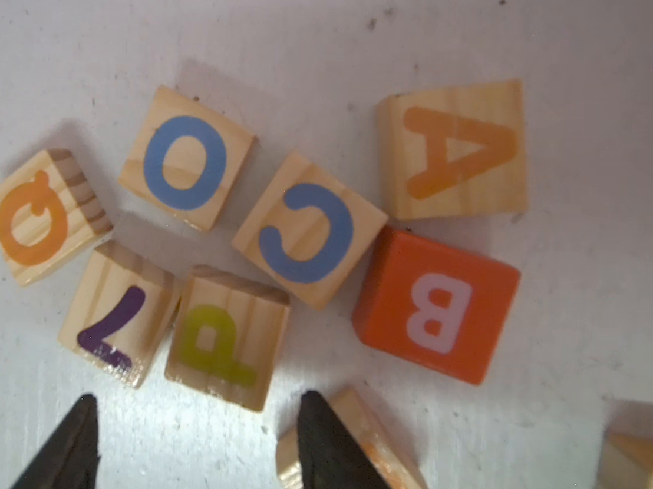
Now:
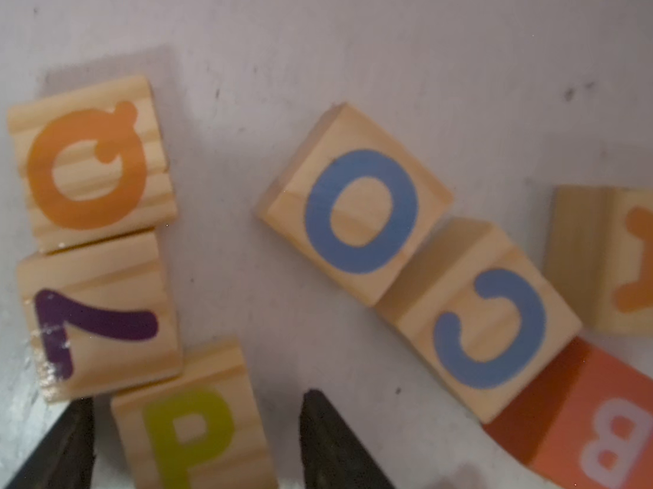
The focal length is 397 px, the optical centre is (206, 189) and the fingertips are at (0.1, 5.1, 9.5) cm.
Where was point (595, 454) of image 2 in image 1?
[420, 324]
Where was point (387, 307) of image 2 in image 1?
[226, 232]
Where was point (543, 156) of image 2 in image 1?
[358, 82]
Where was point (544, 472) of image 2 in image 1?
[379, 346]
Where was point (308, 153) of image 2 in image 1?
[142, 129]
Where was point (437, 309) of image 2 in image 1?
[258, 225]
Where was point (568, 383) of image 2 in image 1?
[382, 267]
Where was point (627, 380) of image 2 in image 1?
[435, 256]
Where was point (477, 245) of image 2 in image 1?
[281, 169]
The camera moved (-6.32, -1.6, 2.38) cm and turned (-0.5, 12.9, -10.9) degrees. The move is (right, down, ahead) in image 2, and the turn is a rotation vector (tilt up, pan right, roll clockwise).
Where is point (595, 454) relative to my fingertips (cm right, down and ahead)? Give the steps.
In image 1: (420, 324)
Lens distortion: small
Without the rotation = (420, 324) rotated by (0.5, -12.9, 10.9) degrees = (290, 336)
Parallax in x = 290 - 595 = -305 px
Pixels from centre = 290 - 206 = 84 px
Depth = (focal length * move right - pixels from centre * move ahead) / parallax = (397 * (-6.32) - 84 * 2.38) / (-305) = (-2509.04 - 199.92) / (-305) = -2708.96 / (-305) = 8.9 cm
Right of the camera: about 8.8 cm
Down from the camera: about 5.6 cm
Offset = (right, down, depth) - fingertips = (8.8, 5.6, 8.9) - (0.1, 5.1, 9.5) = (8.7, 0.5, -0.6) cm
Between the fingers? no
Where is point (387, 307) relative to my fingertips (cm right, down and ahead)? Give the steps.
In image 1: (226, 232)
Lens distortion: small
Without the rotation = (226, 232) rotated by (0.5, -12.9, 10.9) degrees = (128, 224)
Parallax in x = 128 - 387 = -259 px
Pixels from centre = 128 - 206 = -78 px
Depth = (focal length * move right - pixels from centre * move ahead) / parallax = (397 * (-6.32) - (-78) * 2.38) / (-259) = (-2509.04 - (-185.64)) / (-259) = -2323.4 / (-259) = 9.0 cm
Right of the camera: about 4.1 cm
Down from the camera: about 2.5 cm
Offset = (right, down, depth) - fingertips = (4.1, 2.5, 9.0) - (0.1, 5.1, 9.5) = (4.0, -2.6, -0.5) cm
Between the fingers? no
